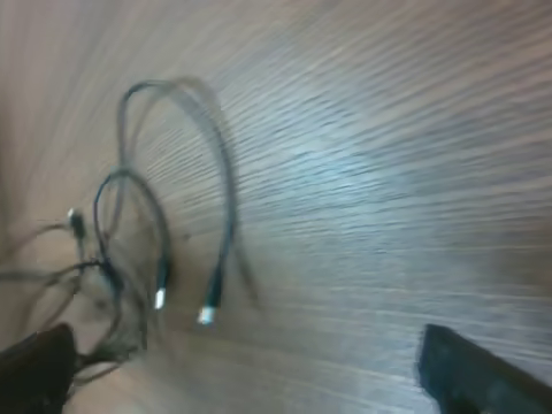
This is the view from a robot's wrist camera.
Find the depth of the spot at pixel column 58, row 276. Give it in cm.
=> around 51.0 centimeters
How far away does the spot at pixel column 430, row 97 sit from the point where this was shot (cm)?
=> around 11.8 centimeters
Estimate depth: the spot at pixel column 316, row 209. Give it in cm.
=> around 15.6 centimeters
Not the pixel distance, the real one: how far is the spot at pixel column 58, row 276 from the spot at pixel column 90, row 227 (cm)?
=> around 19.8 centimeters
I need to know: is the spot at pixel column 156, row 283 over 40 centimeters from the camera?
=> no
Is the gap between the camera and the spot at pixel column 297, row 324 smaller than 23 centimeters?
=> yes
